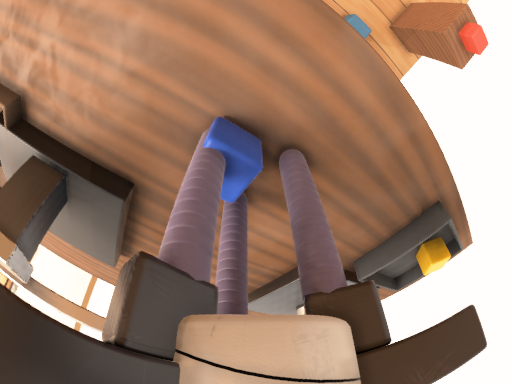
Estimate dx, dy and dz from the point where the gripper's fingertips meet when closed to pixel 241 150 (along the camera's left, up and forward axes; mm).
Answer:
(2, 1, -37)

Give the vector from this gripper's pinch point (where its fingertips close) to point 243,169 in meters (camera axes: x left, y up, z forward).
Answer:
(0.001, -0.008, -0.035)

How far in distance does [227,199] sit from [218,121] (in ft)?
0.143

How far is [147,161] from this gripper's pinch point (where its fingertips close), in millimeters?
74

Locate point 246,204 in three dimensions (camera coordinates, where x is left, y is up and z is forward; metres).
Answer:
(0.006, -0.009, 0.143)

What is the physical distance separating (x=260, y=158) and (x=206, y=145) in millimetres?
29

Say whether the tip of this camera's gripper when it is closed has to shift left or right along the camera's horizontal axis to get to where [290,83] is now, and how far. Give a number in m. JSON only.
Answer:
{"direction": "right", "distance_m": 0.024}

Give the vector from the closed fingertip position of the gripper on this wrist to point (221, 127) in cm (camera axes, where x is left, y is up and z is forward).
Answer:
(1.3, 1.5, -3.3)

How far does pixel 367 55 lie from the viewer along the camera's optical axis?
0.294 ft

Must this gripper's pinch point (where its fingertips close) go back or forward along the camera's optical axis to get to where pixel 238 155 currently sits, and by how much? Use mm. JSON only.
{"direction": "back", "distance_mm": 40}

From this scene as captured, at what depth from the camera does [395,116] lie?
11.3 centimetres

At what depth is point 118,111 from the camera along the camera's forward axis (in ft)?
0.370

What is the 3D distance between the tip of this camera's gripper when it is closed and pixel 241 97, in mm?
45

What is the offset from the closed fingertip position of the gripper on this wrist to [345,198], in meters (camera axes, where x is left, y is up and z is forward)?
(-0.078, -0.025, 0.022)

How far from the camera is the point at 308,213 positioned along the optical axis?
0.086 metres

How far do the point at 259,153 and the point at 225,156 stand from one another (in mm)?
21

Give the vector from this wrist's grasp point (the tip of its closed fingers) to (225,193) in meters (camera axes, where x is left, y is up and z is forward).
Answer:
(0.011, -0.020, -0.025)

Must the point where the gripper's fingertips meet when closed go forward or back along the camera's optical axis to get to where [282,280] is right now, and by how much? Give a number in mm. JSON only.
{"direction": "forward", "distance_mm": 102}

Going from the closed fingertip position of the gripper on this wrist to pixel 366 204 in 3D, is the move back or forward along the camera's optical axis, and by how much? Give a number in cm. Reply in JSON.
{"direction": "forward", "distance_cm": 2.7}

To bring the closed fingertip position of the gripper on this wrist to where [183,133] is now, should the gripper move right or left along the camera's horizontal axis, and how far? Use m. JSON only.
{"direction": "left", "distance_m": 0.041}
